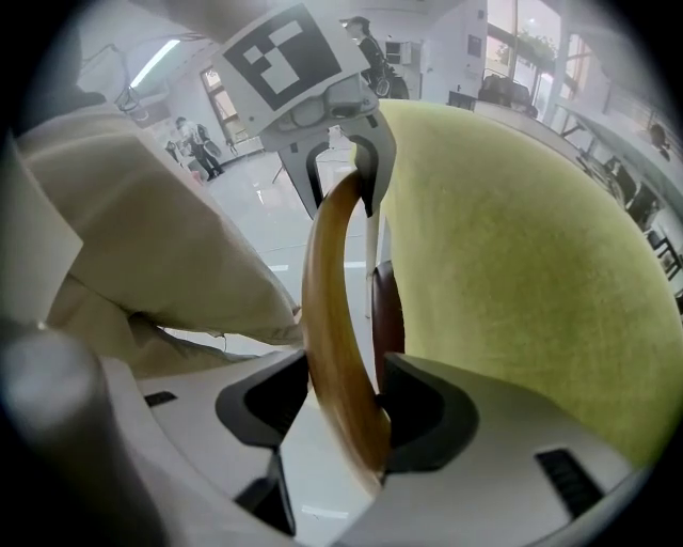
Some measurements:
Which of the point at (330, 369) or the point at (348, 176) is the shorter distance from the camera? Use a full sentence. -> Of the point at (330, 369) and the point at (348, 176), the shallower in depth is the point at (330, 369).
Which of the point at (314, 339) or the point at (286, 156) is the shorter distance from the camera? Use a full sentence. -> Of the point at (314, 339) and the point at (286, 156), the shallower in depth is the point at (314, 339).
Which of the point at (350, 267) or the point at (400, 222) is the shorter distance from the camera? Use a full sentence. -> Of the point at (350, 267) and the point at (400, 222), the shallower in depth is the point at (400, 222).
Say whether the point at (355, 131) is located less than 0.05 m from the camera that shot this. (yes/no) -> no
